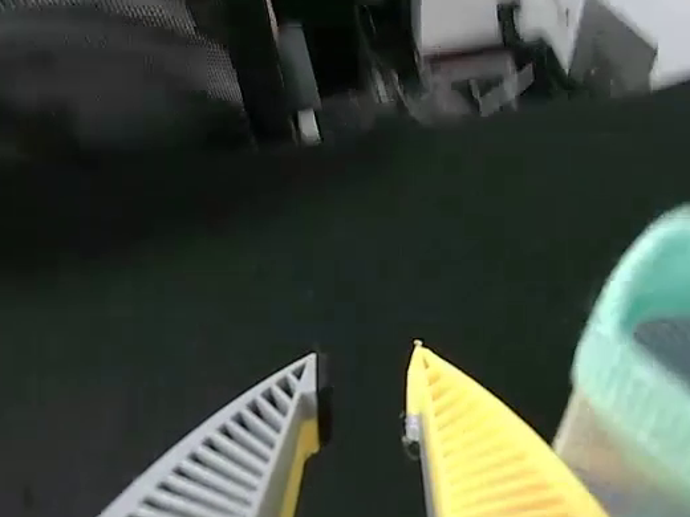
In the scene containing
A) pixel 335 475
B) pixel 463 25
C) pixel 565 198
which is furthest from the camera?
pixel 463 25

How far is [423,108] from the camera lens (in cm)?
178.1

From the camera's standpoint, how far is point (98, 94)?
1.630 ft

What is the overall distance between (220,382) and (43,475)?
0.090 meters

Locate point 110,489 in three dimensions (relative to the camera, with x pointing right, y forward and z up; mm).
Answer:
(-107, 277, -106)

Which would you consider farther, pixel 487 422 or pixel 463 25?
pixel 463 25

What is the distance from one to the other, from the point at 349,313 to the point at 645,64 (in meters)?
1.162

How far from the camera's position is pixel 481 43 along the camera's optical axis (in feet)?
6.085

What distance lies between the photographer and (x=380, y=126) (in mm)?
438

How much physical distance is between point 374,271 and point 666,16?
109.7 cm

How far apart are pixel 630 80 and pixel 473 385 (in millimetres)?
1364

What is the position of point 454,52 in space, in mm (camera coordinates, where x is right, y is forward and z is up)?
(338, 1875, 636)

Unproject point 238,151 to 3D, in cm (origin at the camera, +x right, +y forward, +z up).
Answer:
(-7.5, 43.2, 7.5)

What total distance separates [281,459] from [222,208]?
30.8 cm

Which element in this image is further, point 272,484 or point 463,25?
point 463,25

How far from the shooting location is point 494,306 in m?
0.328

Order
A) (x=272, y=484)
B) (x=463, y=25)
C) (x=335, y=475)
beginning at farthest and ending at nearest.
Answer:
(x=463, y=25) → (x=335, y=475) → (x=272, y=484)

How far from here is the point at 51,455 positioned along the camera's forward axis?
291 millimetres

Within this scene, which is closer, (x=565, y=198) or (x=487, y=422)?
(x=487, y=422)

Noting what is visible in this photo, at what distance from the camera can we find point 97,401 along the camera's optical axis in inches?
12.16

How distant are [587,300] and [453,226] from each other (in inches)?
3.52

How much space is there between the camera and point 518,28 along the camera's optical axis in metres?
1.780

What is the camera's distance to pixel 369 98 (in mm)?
1833
